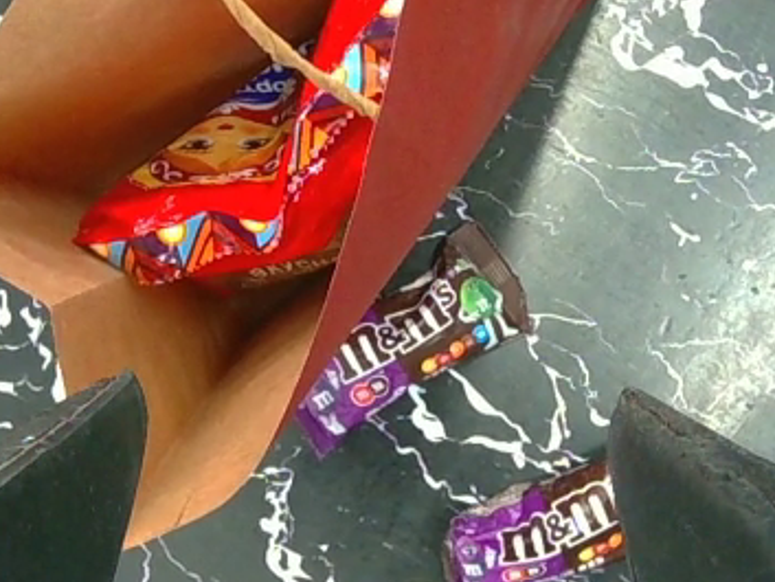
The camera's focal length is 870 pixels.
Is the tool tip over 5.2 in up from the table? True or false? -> True.
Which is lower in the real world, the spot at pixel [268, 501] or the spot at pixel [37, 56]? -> The spot at pixel [268, 501].
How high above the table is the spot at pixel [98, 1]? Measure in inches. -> 9.9 in.
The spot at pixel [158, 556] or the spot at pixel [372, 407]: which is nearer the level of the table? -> The spot at pixel [158, 556].
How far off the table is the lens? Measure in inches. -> 17.6 in.
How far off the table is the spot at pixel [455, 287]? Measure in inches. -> 0.8 in.
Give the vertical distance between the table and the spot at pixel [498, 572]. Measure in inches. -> 1.1 in.
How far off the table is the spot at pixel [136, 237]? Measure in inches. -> 7.9 in.
